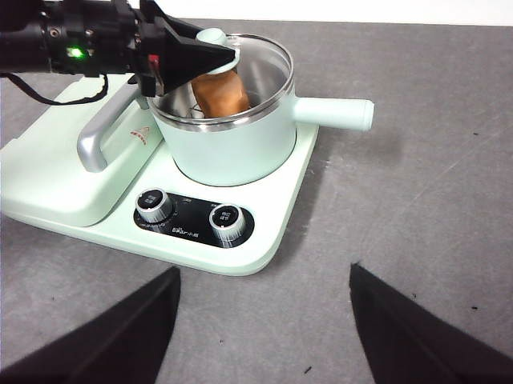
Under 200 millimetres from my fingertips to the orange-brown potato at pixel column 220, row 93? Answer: no
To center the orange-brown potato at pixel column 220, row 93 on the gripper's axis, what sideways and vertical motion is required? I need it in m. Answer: left by 0.044 metres, up by 0.031 metres
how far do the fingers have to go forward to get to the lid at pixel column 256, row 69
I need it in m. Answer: about 0.335 metres
